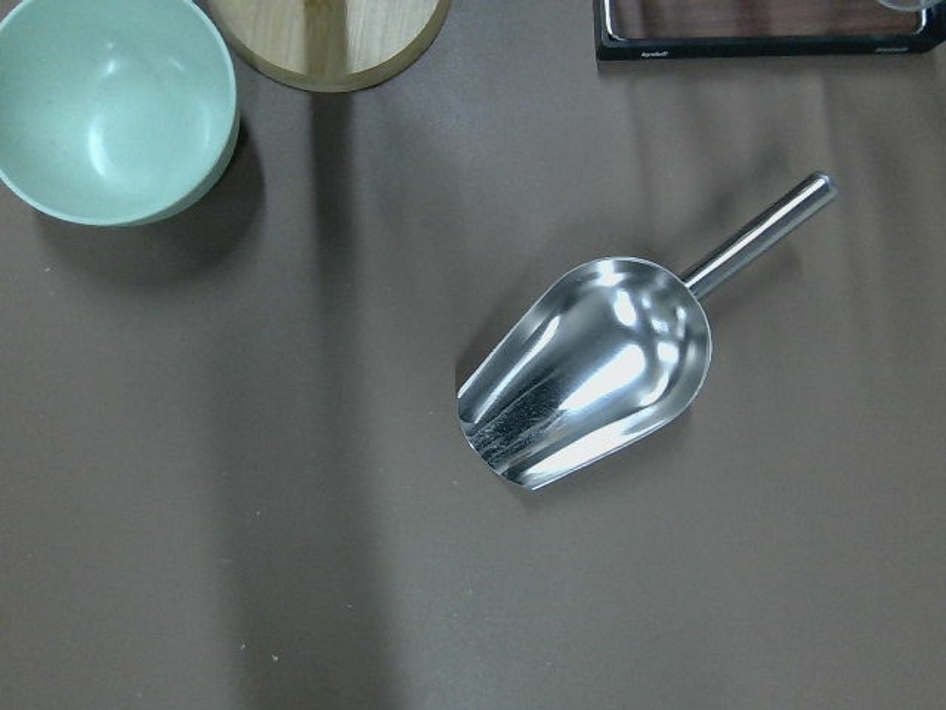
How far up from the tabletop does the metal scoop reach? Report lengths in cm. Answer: 5.2
